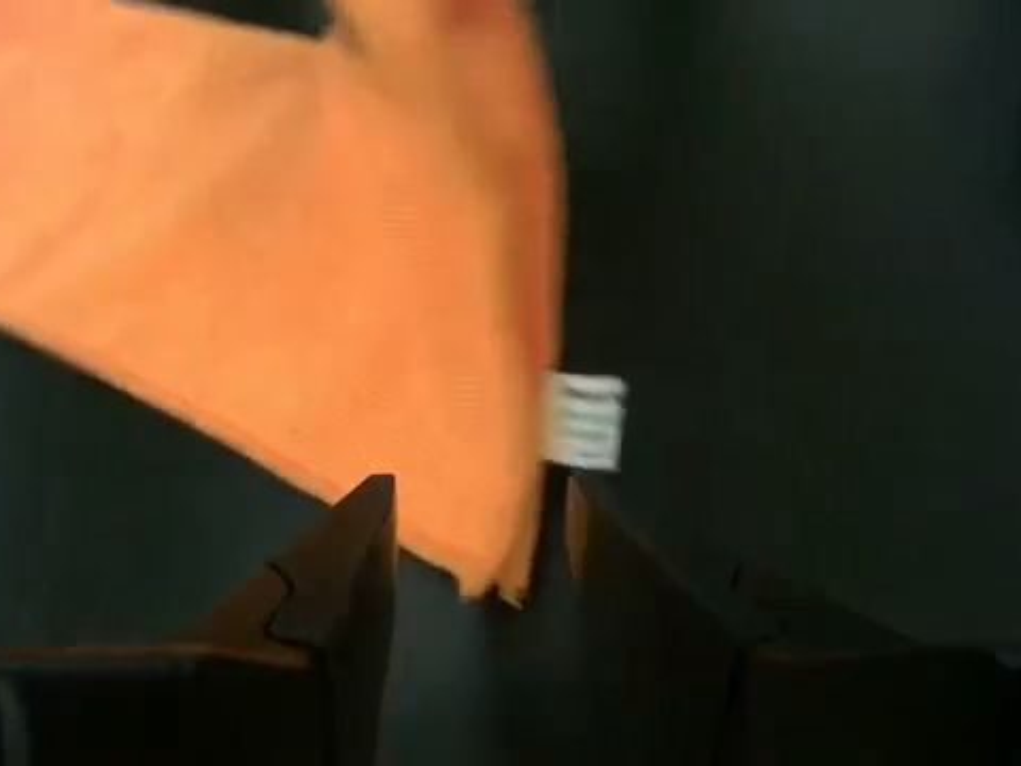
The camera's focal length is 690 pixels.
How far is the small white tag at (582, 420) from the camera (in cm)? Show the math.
Actual size ≈ 1.9 cm
Edges: (549, 417), (621, 425)
Size in pixels = √((621 − 549)² + (425 − 417)²) = 72 px
Depth = focal length × actual size / size in pixels = 690 × 1.9 / 72 = 18.2 cm
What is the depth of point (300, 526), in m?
0.192
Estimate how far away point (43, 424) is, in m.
0.225
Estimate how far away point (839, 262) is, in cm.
19.4
